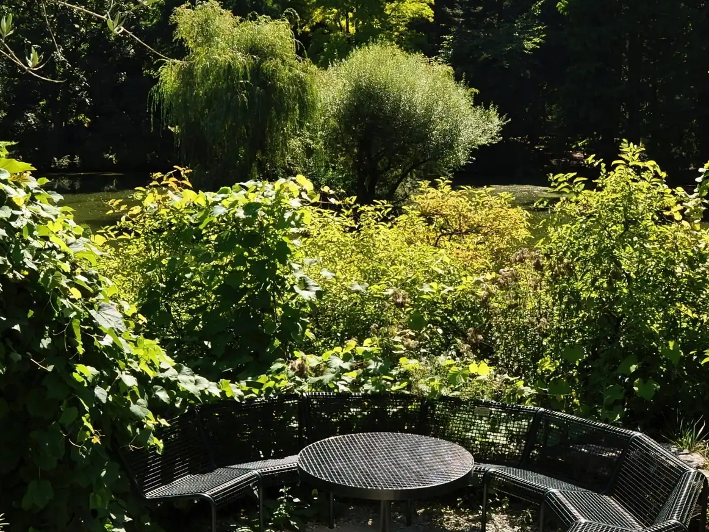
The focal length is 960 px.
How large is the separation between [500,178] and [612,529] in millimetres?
31385

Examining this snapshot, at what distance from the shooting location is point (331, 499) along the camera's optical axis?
5797mm

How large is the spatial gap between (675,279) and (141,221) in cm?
402

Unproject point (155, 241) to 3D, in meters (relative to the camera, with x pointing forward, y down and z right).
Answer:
(7.06, -0.18, -1.45)

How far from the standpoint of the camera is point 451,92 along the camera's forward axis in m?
23.8

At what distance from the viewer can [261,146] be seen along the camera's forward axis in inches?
904

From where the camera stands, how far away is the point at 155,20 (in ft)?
120

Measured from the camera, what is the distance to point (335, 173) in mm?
24275

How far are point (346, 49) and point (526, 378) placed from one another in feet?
90.7

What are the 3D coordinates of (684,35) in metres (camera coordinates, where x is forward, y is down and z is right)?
(30.00, -7.39, 10.59)

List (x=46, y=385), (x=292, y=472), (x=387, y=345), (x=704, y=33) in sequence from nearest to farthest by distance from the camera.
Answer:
(x=46, y=385) → (x=292, y=472) → (x=387, y=345) → (x=704, y=33)

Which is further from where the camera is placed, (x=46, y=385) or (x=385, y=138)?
(x=385, y=138)

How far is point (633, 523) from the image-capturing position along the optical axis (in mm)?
5007

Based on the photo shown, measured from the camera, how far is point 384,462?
5.04 m

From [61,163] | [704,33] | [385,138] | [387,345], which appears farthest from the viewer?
[61,163]

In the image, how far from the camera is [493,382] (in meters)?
6.66

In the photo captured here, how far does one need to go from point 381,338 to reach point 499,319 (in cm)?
106

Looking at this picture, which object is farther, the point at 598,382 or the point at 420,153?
the point at 420,153

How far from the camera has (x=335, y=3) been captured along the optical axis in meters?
34.1

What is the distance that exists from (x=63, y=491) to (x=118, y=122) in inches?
1274

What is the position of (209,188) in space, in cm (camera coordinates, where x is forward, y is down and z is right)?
(2325, -187, -348)

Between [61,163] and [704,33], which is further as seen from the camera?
[61,163]

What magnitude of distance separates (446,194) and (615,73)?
2090 cm
